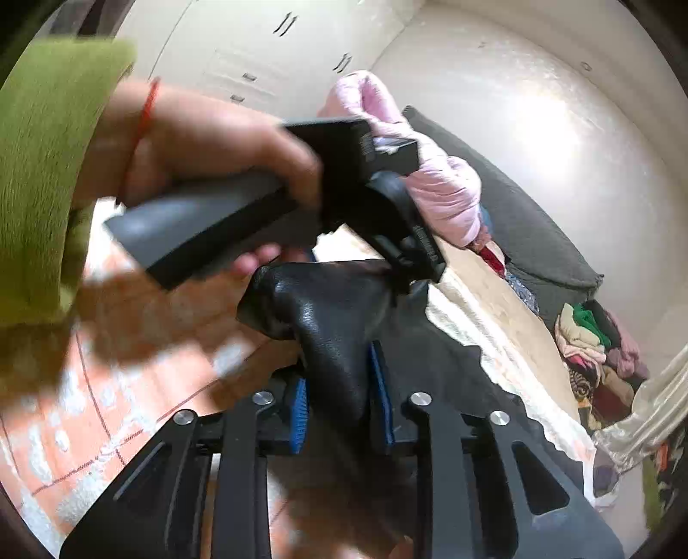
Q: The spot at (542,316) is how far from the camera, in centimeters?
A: 152
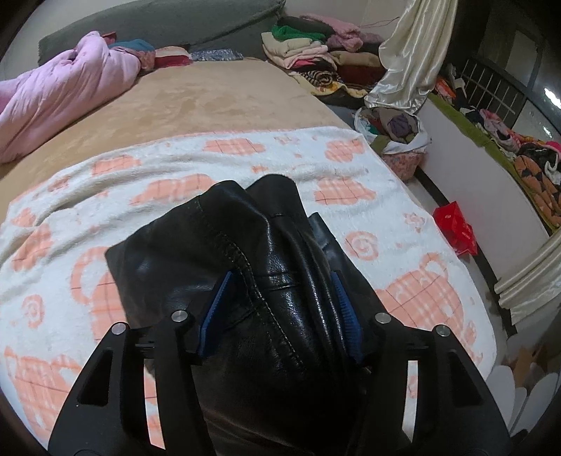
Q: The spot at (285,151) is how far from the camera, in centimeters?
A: 49
